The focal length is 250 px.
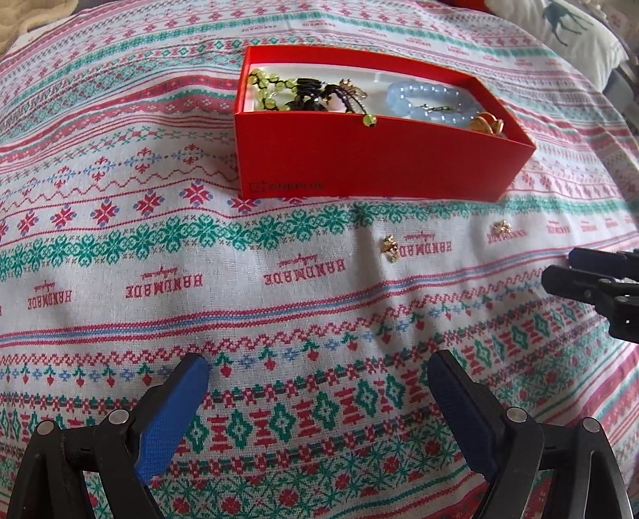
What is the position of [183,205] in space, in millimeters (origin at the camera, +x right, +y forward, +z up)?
(-72, 140, 33)

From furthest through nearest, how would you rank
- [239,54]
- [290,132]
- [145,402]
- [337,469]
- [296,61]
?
[239,54]
[296,61]
[290,132]
[337,469]
[145,402]

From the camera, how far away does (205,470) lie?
0.091m

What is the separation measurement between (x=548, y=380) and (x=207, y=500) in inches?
7.29

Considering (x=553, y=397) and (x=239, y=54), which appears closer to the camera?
(x=553, y=397)

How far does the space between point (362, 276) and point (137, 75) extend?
0.258 m

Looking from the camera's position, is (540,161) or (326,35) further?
(326,35)

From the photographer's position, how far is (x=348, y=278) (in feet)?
0.487

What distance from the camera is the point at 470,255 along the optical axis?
165mm

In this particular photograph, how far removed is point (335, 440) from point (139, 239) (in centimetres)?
13.3

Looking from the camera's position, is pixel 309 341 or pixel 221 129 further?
pixel 221 129

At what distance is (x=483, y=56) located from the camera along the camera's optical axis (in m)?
0.323

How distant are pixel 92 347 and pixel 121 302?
0.092 ft

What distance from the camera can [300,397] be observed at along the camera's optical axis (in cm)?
11.5

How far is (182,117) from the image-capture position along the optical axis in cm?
17.8

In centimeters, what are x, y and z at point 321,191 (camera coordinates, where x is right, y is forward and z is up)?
(0.1, 16.6, 4.4)

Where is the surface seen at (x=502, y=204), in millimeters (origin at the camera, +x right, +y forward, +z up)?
(137, 185, 48)

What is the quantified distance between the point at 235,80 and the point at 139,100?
0.084m

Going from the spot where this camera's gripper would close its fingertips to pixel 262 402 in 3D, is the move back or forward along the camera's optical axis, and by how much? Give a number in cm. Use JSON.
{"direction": "back", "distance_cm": 1.9}

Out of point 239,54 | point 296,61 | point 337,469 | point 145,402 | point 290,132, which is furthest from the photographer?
point 239,54

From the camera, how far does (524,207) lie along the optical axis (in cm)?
18.9

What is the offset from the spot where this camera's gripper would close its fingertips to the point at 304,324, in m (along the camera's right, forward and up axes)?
(-0.007, 0.003, 0.009)

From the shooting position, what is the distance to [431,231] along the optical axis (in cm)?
16.5

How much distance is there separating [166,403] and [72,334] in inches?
3.19

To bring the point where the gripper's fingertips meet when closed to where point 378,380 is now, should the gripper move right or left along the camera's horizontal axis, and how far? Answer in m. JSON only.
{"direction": "right", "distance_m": 0.027}

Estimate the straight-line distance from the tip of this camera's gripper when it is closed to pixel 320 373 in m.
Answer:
0.014

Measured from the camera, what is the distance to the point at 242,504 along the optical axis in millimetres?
85
